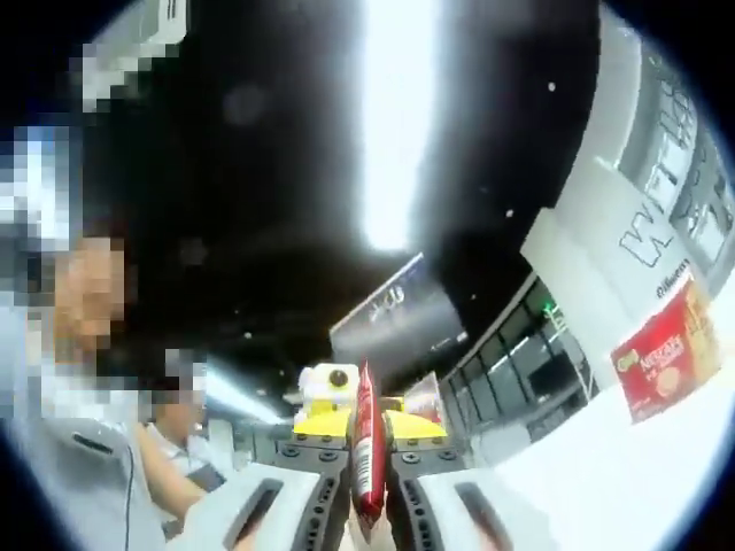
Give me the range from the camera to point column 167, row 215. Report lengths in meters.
1.473 meters
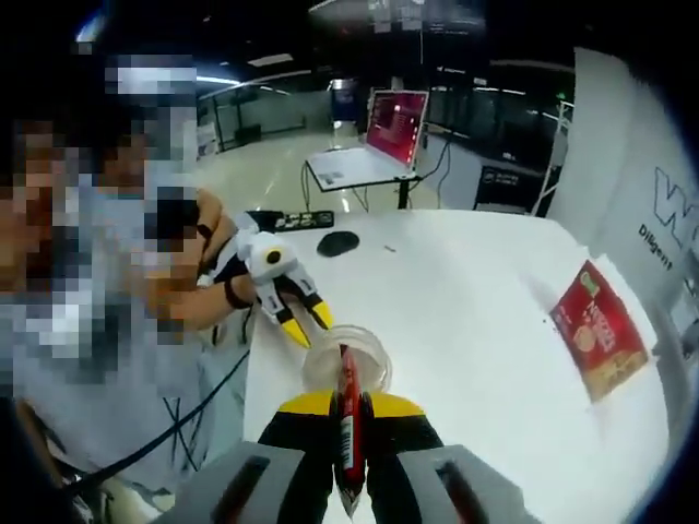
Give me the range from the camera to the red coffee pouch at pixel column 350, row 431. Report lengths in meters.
0.079 meters
